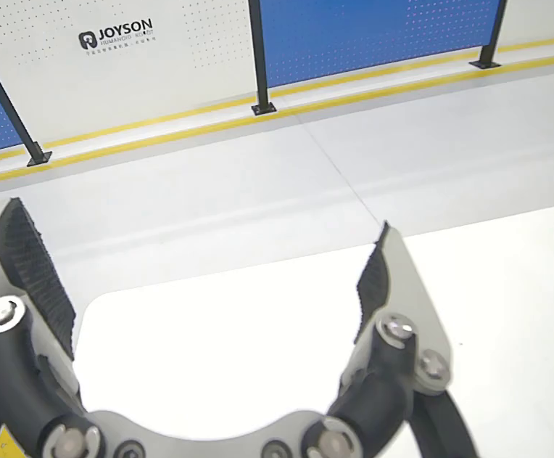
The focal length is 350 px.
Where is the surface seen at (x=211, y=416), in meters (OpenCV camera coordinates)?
(-0.064, 0.186, 0.342)

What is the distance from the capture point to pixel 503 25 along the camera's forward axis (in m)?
2.160

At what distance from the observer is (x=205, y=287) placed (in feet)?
1.491

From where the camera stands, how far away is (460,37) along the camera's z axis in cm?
213.7

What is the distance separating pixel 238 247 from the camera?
1315mm

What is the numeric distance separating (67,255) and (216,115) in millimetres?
1133

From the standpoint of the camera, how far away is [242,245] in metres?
1.325

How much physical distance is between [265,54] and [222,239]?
1.138 m

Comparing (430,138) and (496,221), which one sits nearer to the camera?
(496,221)

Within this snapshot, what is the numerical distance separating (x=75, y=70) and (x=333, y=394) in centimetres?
195.1

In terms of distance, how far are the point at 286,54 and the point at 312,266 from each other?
69.23 inches

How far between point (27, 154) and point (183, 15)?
1.246 metres

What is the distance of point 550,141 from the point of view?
64.50 inches

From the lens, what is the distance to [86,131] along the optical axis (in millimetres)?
1863

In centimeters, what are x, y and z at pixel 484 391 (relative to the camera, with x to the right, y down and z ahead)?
(19.4, 15.2, 35.6)

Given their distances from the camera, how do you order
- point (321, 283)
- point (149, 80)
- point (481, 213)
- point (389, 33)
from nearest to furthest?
point (321, 283) < point (481, 213) < point (149, 80) < point (389, 33)

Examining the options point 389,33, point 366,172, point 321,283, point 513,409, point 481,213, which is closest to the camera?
point 513,409

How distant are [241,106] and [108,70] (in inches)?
30.37

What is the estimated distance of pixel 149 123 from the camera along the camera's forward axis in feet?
6.375

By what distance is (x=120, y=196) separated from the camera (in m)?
1.569

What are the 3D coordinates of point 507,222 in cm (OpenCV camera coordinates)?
(30.7, -0.9, 51.0)

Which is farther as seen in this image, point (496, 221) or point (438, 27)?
point (438, 27)

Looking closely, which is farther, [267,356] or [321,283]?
[321,283]
